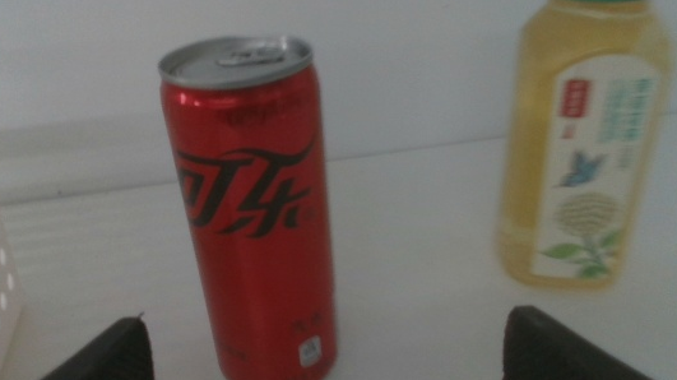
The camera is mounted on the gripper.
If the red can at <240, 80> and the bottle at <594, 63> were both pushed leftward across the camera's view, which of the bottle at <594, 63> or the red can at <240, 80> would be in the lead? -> the red can
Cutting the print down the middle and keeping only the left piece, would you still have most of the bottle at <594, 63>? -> no
